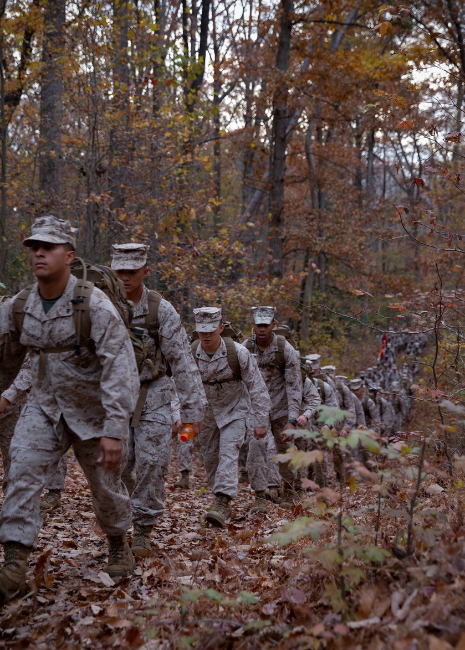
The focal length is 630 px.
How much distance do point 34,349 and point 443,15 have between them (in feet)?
53.5

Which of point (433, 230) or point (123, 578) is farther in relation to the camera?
point (433, 230)

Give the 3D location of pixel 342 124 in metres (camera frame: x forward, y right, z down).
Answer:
(20.89, 3.62, -6.62)

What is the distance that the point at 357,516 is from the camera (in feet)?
16.7

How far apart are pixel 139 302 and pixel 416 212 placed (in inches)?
157

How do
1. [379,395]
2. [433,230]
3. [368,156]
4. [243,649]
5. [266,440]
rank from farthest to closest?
[368,156] → [379,395] → [266,440] → [433,230] → [243,649]

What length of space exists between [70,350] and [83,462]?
844mm

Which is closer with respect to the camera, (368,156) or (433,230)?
(433,230)

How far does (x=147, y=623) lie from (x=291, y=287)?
17658 millimetres

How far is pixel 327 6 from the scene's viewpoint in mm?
16897

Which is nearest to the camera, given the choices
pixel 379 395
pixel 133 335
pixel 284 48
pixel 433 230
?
pixel 133 335

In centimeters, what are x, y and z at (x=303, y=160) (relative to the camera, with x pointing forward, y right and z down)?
(3133, 351, -816)

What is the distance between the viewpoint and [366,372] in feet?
75.5

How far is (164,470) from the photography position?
5988 millimetres

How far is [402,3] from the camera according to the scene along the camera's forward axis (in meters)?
14.0

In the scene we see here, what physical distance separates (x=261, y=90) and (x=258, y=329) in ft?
43.1

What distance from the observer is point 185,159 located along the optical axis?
14.6 meters

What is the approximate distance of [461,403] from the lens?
804cm

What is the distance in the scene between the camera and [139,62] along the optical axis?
44.7 feet

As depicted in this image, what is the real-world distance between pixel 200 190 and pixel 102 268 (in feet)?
36.5

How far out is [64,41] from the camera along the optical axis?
513 inches

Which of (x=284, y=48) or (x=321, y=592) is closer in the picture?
(x=321, y=592)

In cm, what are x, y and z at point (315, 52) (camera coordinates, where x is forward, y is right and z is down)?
(1824, 237, -784)
